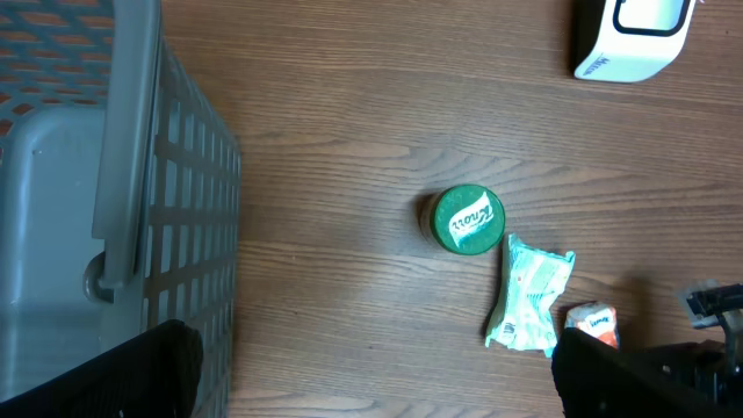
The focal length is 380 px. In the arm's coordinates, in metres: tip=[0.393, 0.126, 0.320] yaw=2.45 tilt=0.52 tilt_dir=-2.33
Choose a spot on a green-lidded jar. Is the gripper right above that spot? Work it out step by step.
Green-lidded jar: pixel (462, 216)
Spot straight below the gripper: (358, 258)
Offset right in the image ≈ 0.091 m
Offset up in the image ≈ 0.044 m
Image right, in the arm's axes = (cos(yaw), sin(yaw)) = (cos(2.45), sin(2.45)) = (-0.770, 0.638)
Image up, in the arm's axes = (-sin(yaw), cos(yaw)) = (-0.638, -0.770)
Move = offset right × image right + offset up × image up = 0.091 × (-0.770, 0.638) + 0.044 × (-0.638, -0.770) = (-0.098, 0.024) m
Goal = tip + move = (0.393, 0.126) + (-0.098, 0.024) = (0.295, 0.150) m
Distance to move = √((-0.098)² + 0.024²) = 0.101 m
Lined up (within 0.02 m)? 0.101 ≥ 0.02, so no
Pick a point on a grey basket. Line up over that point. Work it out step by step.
Grey basket: pixel (120, 152)
Spot straight below the gripper: (358, 258)
Offset right in the image ≈ -0.098 m
Offset up in the image ≈ 0.058 m
Image right, in the arm's axes = (cos(yaw), sin(yaw)) = (cos(2.45), sin(2.45)) = (-0.770, 0.638)
Image up, in the arm's axes = (-sin(yaw), cos(yaw)) = (-0.638, -0.770)
Move = offset right × image right + offset up × image up = -0.098 × (-0.770, 0.638) + 0.058 × (-0.638, -0.770) = (0.038, -0.107) m
Goal = tip + move = (0.393, 0.126) + (0.038, -0.107) = (0.431, 0.019) m
Distance to move = √(0.038² + (-0.107)²) = 0.114 m
Lined up to begin with (within 0.02 m)? 0.114 ≥ 0.02, so no
